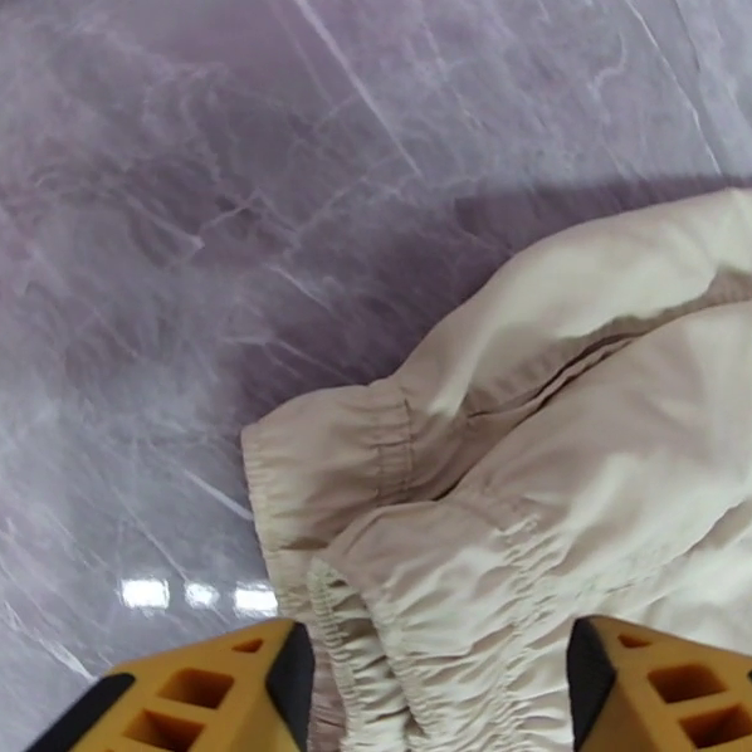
The fingertips would draw even with the cream garment located at (x=684, y=484) after a forward move of 0.060 meters.
The side of the gripper that the cream garment located at (x=684, y=484) is on is the right.
